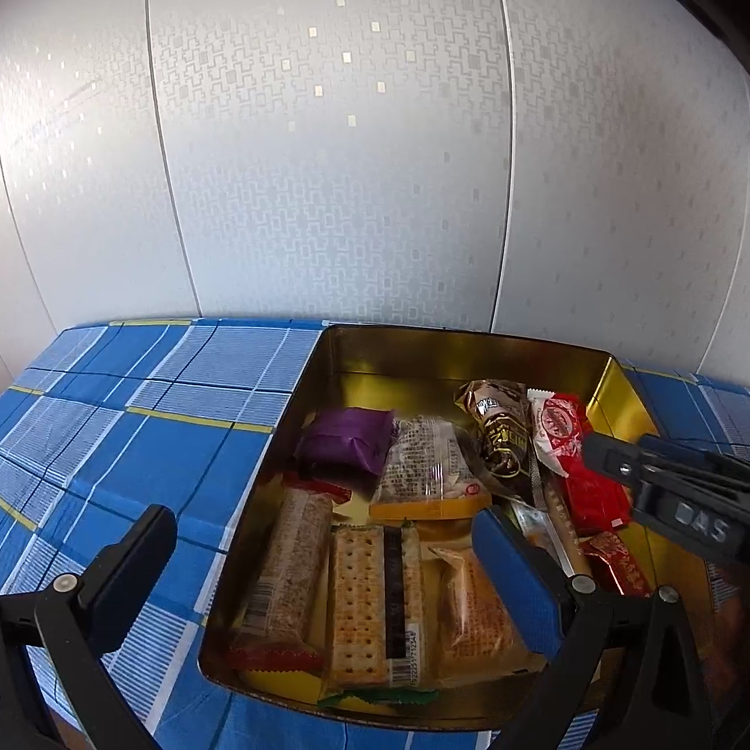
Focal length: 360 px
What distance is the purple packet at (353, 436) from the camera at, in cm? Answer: ~22.5 cm
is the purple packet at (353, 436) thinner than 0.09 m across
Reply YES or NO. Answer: YES
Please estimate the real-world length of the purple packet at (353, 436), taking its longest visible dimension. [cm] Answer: ~5.9 cm
